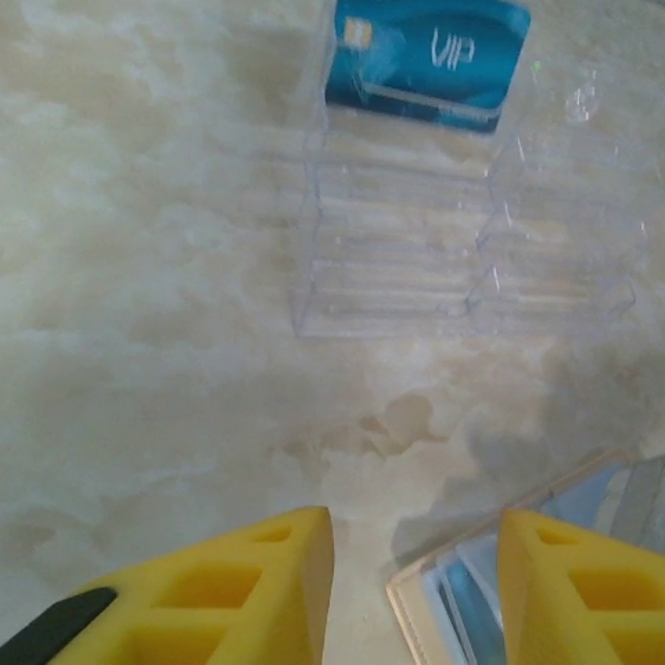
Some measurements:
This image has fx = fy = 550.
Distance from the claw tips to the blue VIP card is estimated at 20.7 cm.
